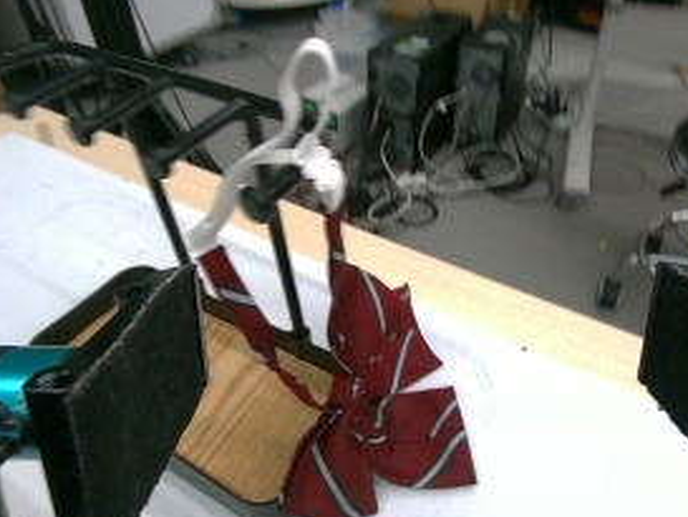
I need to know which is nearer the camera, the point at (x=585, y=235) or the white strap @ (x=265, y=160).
white strap @ (x=265, y=160)
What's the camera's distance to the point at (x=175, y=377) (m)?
0.09
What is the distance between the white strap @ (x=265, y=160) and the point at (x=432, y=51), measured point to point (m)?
1.42
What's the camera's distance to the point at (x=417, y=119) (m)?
1.57
